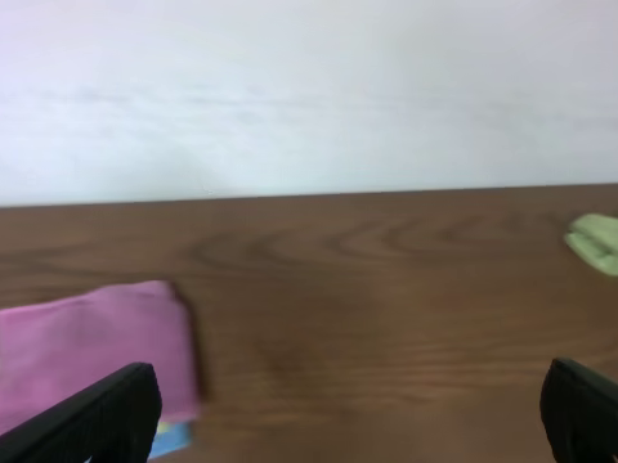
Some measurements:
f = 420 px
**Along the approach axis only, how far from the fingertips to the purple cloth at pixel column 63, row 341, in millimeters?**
220 millimeters forward.

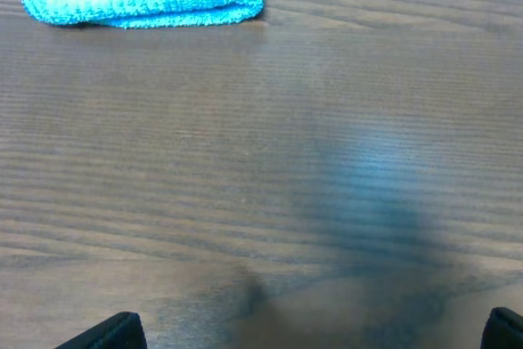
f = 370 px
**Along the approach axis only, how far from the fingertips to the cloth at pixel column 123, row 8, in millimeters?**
211 millimeters forward.

